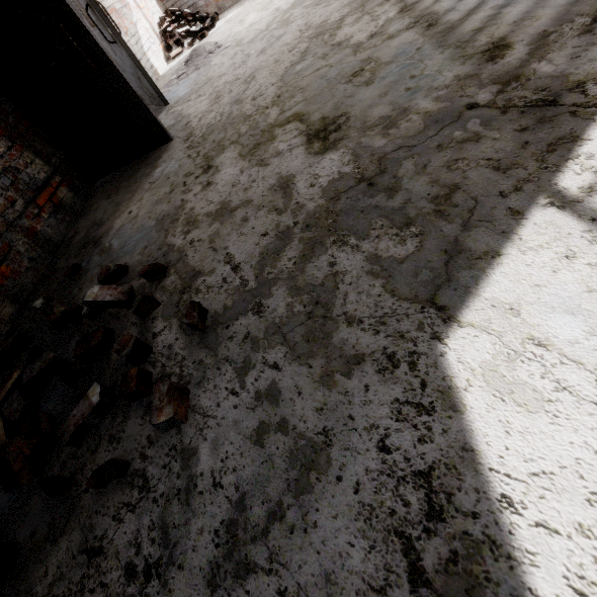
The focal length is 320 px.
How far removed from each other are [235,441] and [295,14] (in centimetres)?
552

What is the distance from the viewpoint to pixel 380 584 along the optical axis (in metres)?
0.86

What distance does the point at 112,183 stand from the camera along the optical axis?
3.62 metres

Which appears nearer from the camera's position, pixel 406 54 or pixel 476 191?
pixel 476 191

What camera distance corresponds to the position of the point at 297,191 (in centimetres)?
199

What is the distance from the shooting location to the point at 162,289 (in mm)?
2008

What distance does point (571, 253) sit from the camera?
1.11 metres

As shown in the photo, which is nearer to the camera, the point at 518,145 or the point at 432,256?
the point at 432,256

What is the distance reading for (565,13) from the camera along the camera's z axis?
186cm

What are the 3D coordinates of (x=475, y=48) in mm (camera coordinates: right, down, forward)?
(1128, -1608, 2053)

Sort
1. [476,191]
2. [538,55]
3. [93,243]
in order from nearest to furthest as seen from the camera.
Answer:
[476,191] → [538,55] → [93,243]

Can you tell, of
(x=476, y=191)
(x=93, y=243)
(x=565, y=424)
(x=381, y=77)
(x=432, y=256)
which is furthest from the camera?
(x=93, y=243)

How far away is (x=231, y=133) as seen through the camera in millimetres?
2973

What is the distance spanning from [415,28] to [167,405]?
3.25 metres

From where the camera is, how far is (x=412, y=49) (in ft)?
7.87

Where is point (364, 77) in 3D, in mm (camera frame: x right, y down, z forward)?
(509, -1717, 2467)

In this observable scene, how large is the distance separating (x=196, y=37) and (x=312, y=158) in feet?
22.0

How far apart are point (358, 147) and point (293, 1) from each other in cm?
474

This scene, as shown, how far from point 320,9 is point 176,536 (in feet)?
17.8

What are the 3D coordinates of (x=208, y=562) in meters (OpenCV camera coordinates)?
(-0.29, 0.84, 1.05)

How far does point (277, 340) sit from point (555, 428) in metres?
0.95

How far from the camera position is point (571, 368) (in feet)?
3.09

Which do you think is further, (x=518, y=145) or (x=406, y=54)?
(x=406, y=54)
